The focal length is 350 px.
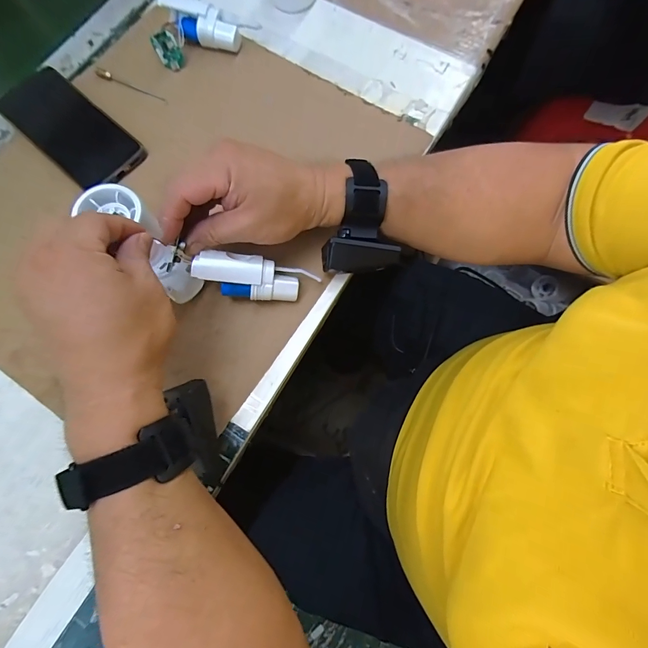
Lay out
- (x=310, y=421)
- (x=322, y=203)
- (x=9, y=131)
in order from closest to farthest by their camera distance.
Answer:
(x=322, y=203), (x=9, y=131), (x=310, y=421)

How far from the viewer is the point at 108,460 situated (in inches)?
7.72

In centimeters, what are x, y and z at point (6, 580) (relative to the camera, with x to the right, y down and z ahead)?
(-25.4, 20.5, 28.0)

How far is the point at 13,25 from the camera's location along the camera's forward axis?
70.7 centimetres

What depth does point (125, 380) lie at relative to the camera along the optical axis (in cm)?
20.5

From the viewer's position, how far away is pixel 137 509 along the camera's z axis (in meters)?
0.19

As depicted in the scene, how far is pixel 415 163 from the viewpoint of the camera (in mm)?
305

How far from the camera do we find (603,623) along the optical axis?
0.14 meters

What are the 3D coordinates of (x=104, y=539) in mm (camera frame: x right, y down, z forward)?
(-119, 117, 190)

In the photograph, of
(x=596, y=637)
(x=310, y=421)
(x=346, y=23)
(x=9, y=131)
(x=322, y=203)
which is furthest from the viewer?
(x=310, y=421)

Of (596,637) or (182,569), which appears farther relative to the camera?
(182,569)

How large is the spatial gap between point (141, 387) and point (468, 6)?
563 millimetres

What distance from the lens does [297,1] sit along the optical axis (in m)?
0.43

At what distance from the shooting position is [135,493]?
0.19 meters

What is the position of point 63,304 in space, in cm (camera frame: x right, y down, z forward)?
(-14.3, -1.1, 19.2)

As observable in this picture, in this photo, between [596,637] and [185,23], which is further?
[185,23]

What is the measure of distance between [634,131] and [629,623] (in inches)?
39.59

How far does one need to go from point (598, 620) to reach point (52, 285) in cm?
29.9

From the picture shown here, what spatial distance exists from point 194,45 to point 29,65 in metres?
0.66

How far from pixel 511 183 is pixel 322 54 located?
0.945 ft

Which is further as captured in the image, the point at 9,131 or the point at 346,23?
the point at 346,23

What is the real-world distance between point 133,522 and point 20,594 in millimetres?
199

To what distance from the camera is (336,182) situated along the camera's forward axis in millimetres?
291
